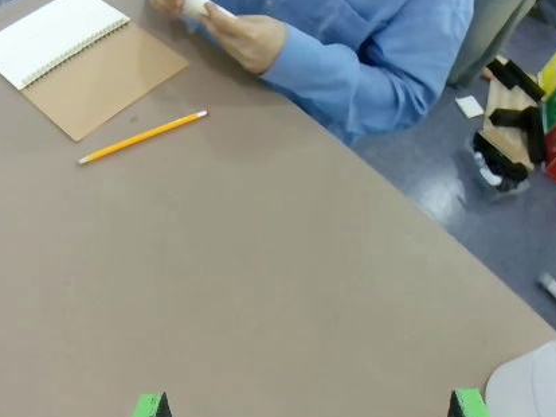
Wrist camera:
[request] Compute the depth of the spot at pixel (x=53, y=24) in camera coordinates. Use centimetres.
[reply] The camera is 67.3 centimetres from the spot at pixel (x=53, y=24).
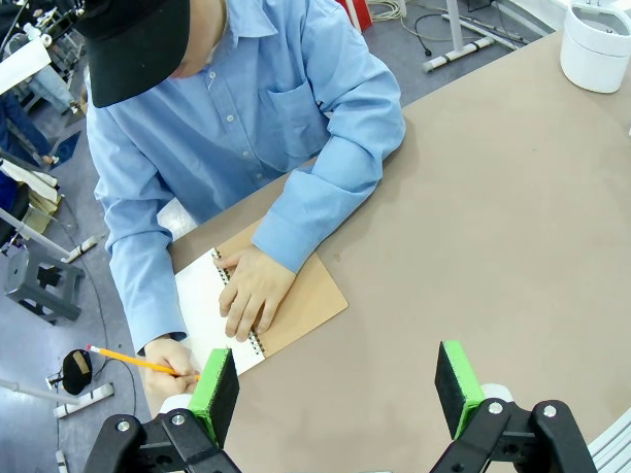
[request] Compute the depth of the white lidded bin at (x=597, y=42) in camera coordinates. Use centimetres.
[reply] The camera is 42.8 centimetres from the white lidded bin at (x=597, y=42).
